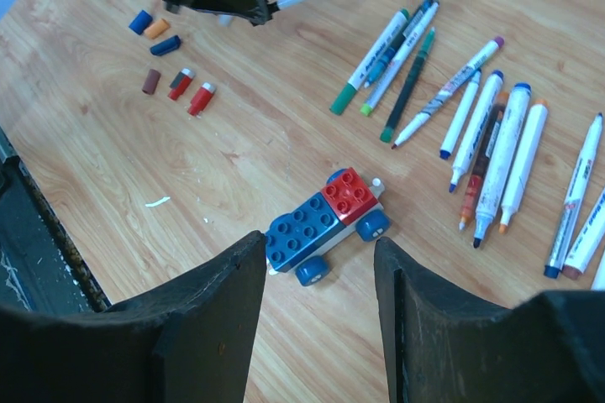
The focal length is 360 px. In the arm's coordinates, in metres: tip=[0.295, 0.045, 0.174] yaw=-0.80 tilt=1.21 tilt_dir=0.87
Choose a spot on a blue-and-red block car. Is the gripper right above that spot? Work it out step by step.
Blue-and-red block car: at (343, 210)
Where the gripper would land: (381, 279)
Offset right in the picture ≈ -0.019 m
Offset up in the picture ≈ 0.046 m
Picture right, in the arm's axes = (cos(yaw), sin(yaw)) = (cos(-0.80), sin(-0.80)) = (0.697, -0.717)
Picture up, in the arm's axes = (-sin(yaw), cos(yaw)) = (0.717, 0.697)
Move = offset right · picture right + offset up · picture up = -0.019 · (0.697, -0.717) + 0.046 · (0.717, 0.697) = (0.020, 0.046) m
Target = tip + move = (0.295, 0.045) + (0.020, 0.046) = (0.315, 0.091) m
Length of the move = √(0.020² + 0.046²) = 0.050 m
Lined up (within 0.02 m)? 0.050 ≥ 0.02, so no
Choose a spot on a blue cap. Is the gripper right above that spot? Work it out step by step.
Blue cap: at (550, 273)
Where the gripper would land: (381, 279)
Offset right in the picture ≈ 0.122 m
Offset up in the picture ≈ -0.001 m
Picture right, in the arm's axes = (cos(yaw), sin(yaw)) = (cos(-0.80), sin(-0.80)) = (0.697, -0.717)
Picture up, in the arm's axes = (-sin(yaw), cos(yaw)) = (0.717, 0.697)
Move = offset right · picture right + offset up · picture up = 0.122 · (0.697, -0.717) + (-0.001) · (0.717, 0.697) = (0.084, -0.088) m
Target = tip + move = (0.295, 0.045) + (0.084, -0.088) = (0.379, -0.043) m
Length of the move = √(0.084² + (-0.088)²) = 0.122 m
Lined up (within 0.02 m)? 0.122 ≥ 0.02, so no
